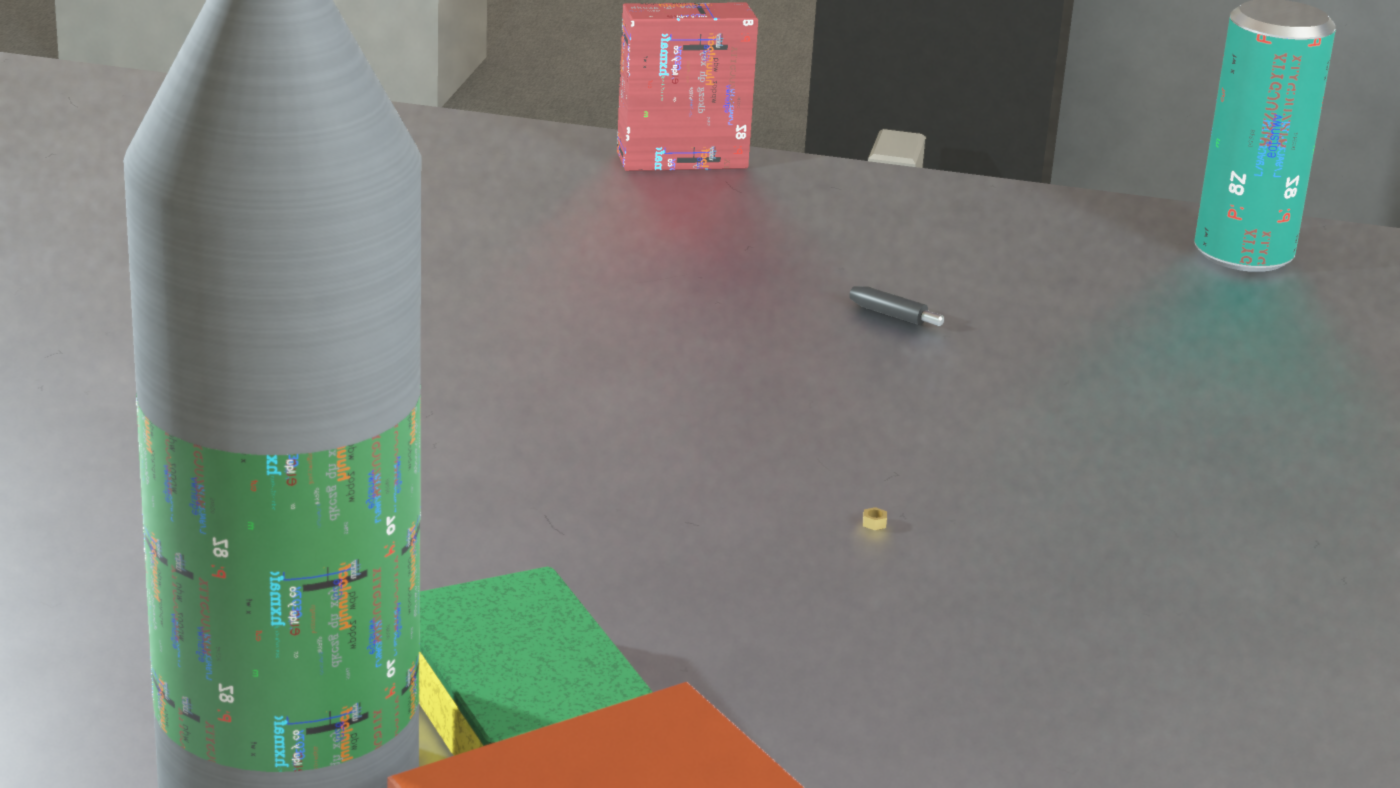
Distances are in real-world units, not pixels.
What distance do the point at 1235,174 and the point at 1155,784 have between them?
0.481 m

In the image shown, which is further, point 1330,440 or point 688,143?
point 688,143

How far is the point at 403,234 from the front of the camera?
73.0cm

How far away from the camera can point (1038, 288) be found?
1255 mm

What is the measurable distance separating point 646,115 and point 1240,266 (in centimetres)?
33.1

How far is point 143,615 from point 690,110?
528 millimetres

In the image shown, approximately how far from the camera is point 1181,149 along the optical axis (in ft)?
11.059

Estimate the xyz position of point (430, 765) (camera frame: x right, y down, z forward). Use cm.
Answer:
(-8.1, 11.2, 74.1)

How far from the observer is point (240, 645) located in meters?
0.763

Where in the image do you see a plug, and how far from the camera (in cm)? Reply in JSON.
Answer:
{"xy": [894, 305], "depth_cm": 120.8}

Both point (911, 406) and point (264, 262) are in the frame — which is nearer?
point (264, 262)

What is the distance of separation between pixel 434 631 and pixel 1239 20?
584 mm

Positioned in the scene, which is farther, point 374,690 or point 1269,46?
point 1269,46

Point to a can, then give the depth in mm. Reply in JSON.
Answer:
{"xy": [1264, 134], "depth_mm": 1252}

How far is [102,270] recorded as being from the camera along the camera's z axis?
1213mm

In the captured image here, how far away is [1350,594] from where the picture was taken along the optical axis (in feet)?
3.277

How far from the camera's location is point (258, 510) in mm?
741

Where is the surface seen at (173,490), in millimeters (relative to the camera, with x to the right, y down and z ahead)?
(-161, 29, 749)

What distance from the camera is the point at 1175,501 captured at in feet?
3.481
